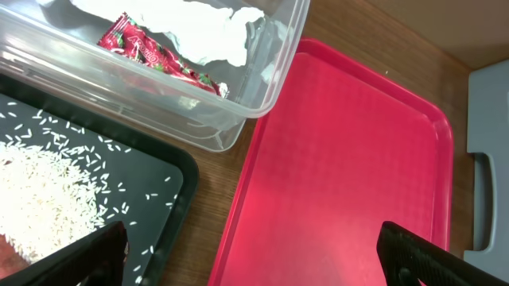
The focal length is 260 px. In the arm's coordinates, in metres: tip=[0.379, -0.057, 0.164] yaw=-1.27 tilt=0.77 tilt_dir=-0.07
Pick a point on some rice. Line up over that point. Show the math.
Rice: at (50, 215)
Going straight down, the gripper lands at: (194, 217)
Error right in the picture: about -0.120 m
Error up in the picture: about 0.002 m
Picture right, in the arm's axes = (cos(yaw), sin(yaw)) = (cos(-1.27), sin(-1.27)) = (0.296, -0.955)
Picture up, in the arm's axes = (-sin(yaw), cos(yaw)) = (0.955, 0.296)
Move = error right * picture right + error up * picture up = -0.120 * (0.296, -0.955) + 0.002 * (0.955, 0.296) = (-0.034, 0.115) m
Goal = tip + move = (0.379, -0.057) + (-0.034, 0.115) = (0.345, 0.058) m
Length of the move = sqrt((-0.034)^2 + 0.115^2) = 0.120 m
Already lined up (within 0.02 m)? 0.120 >= 0.02, so no
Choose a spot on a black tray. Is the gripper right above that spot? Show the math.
Black tray: at (173, 163)
Going straight down, the gripper lands at: (194, 217)
Error right in the picture: about -0.025 m
Error up in the picture: about 0.052 m
Picture right, in the arm's axes = (cos(yaw), sin(yaw)) = (cos(-1.27), sin(-1.27)) = (0.296, -0.955)
Picture up, in the arm's axes = (-sin(yaw), cos(yaw)) = (0.955, 0.296)
Move = error right * picture right + error up * picture up = -0.025 * (0.296, -0.955) + 0.052 * (0.955, 0.296) = (0.042, 0.039) m
Goal = tip + move = (0.379, -0.057) + (0.042, 0.039) = (0.421, -0.018) m
Length of the move = sqrt(0.042^2 + 0.039^2) = 0.057 m
Lined up (within 0.02 m)? 0.057 >= 0.02, so no
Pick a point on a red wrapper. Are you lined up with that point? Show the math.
Red wrapper: at (124, 40)
Going straight down, the gripper lands at: (194, 217)
Error right in the picture: about -0.082 m
Error up in the picture: about 0.167 m
Picture right, in the arm's axes = (cos(yaw), sin(yaw)) = (cos(-1.27), sin(-1.27)) = (0.296, -0.955)
Picture up, in the arm's axes = (-sin(yaw), cos(yaw)) = (0.955, 0.296)
Move = error right * picture right + error up * picture up = -0.082 * (0.296, -0.955) + 0.167 * (0.955, 0.296) = (0.135, 0.128) m
Goal = tip + move = (0.379, -0.057) + (0.135, 0.128) = (0.514, 0.071) m
Length of the move = sqrt(0.135^2 + 0.128^2) = 0.186 m
Lined up (within 0.02 m)? 0.186 >= 0.02, so no
